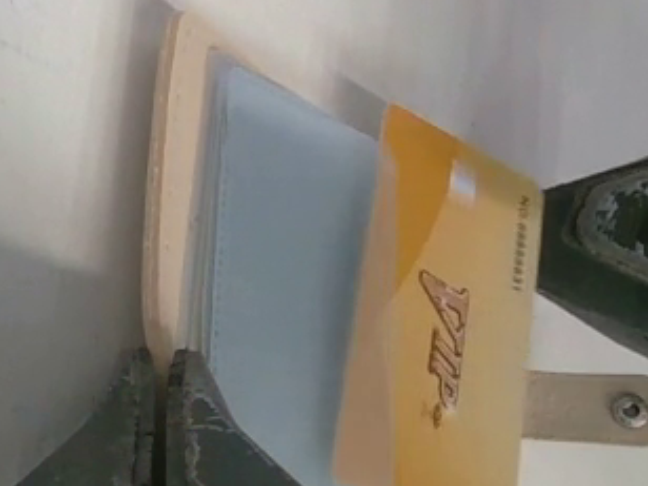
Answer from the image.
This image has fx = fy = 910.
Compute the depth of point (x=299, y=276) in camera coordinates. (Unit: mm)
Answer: 178 millimetres
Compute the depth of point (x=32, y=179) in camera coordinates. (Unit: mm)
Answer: 137 millimetres
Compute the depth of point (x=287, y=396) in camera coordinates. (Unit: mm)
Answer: 174 millimetres
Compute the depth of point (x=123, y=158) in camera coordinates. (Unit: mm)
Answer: 155 millimetres
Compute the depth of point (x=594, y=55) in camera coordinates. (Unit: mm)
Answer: 382 millimetres
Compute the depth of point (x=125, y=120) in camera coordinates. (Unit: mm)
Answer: 156 millimetres
